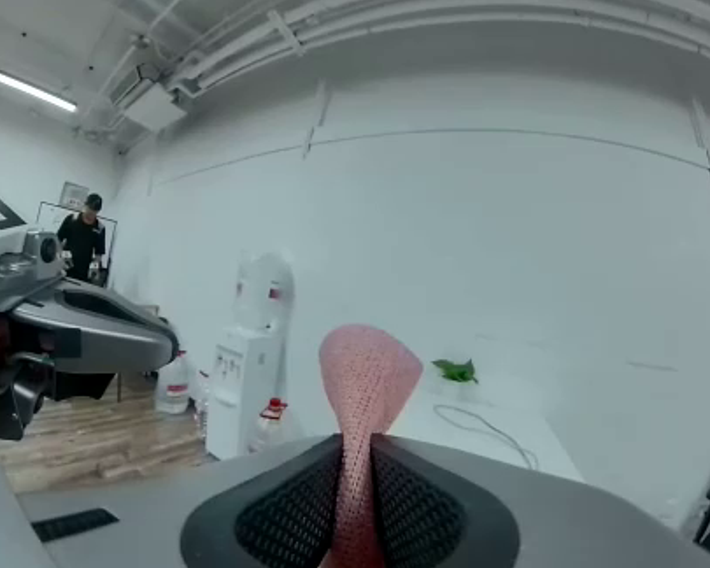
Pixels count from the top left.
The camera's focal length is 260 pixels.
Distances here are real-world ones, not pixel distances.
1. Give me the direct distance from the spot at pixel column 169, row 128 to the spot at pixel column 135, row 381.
3.28 metres
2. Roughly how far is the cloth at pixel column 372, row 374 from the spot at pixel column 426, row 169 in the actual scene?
1.51 metres
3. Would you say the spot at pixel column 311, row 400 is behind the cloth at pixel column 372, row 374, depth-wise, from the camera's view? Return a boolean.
True
